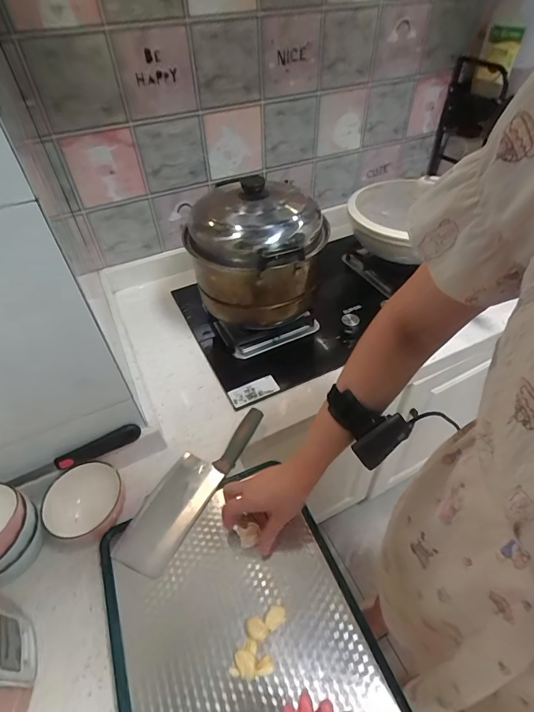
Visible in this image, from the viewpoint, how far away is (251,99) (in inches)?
33.25

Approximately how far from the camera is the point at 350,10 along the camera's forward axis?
0.84m

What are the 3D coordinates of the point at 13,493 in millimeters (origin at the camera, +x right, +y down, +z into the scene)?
(-356, 192, 534)

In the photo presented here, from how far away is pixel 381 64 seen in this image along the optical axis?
923 mm

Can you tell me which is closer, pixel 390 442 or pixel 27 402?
pixel 390 442

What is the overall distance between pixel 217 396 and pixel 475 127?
1081 millimetres

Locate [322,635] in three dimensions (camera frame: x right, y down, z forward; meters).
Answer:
(0.083, 0.415, 0.565)

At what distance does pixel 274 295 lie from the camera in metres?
0.70

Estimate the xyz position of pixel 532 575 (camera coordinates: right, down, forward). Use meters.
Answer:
(0.216, 0.178, 0.309)

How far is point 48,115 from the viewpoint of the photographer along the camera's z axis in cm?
75.7

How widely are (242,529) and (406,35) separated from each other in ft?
3.70

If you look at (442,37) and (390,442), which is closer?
(390,442)

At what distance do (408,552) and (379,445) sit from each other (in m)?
0.19

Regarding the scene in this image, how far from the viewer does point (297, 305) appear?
0.75 m

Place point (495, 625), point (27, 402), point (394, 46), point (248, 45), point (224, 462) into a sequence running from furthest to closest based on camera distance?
point (394, 46) > point (248, 45) > point (224, 462) > point (27, 402) > point (495, 625)

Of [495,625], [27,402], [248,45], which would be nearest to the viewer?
[495,625]

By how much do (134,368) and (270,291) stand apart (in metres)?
0.30

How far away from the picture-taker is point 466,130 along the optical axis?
111.1cm

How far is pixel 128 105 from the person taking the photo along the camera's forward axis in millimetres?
737

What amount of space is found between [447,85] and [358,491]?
1.20m

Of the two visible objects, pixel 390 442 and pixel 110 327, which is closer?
pixel 390 442

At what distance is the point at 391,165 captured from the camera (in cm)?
115.6

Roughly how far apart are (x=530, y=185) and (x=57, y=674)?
677 millimetres
